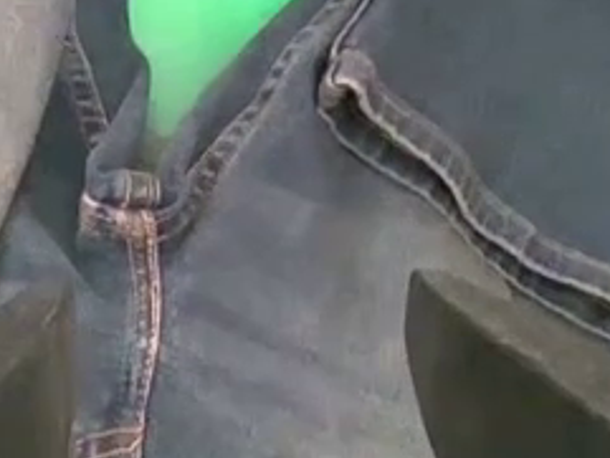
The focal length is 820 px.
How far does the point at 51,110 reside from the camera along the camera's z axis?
0.302 m

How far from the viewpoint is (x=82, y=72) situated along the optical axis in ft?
1.042

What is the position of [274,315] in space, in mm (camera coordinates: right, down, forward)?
(-12, 30, 286)

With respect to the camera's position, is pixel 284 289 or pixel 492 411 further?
pixel 284 289

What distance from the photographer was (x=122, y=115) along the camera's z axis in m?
0.293

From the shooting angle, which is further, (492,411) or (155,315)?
(155,315)

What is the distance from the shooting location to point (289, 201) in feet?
0.995

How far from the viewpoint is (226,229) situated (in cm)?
28.6

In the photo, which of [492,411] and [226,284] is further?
[226,284]

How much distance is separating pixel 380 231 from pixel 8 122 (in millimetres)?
144

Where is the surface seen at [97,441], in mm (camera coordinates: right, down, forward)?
(-65, 67, 250)

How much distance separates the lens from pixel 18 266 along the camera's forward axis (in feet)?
0.866

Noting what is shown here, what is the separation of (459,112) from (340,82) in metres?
0.058

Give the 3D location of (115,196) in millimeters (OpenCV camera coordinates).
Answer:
(-63, -11, 262)

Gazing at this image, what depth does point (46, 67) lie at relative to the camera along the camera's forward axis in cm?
28.2

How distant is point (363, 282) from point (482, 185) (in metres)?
0.074

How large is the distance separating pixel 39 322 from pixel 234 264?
0.201 metres

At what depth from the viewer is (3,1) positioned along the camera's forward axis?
0.286 metres

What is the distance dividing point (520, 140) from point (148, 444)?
20.1cm

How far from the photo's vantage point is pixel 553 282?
354 mm

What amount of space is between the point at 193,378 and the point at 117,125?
9.4cm
